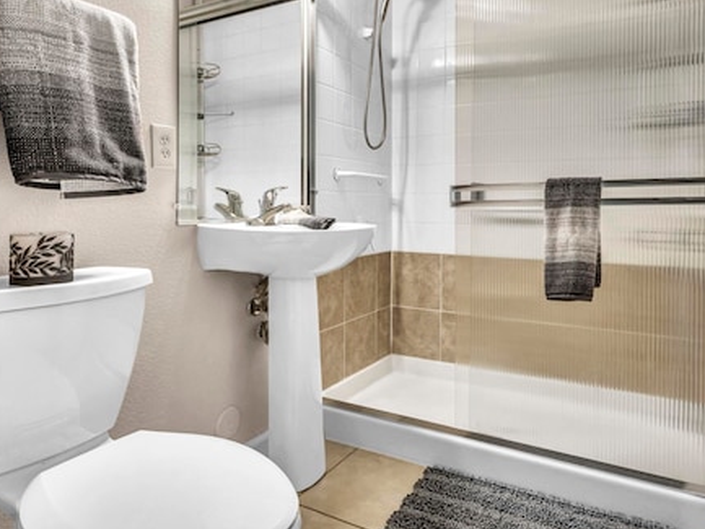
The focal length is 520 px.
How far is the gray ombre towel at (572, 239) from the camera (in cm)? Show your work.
Opposite edges: (572, 177), (572, 301)
Real size ≈ 36.8 cm
Size in the image = 301 − 177 = 124 px
Depth = focal length × real size / size in the image = 520 × 36.8 / 124 = 154.3 cm
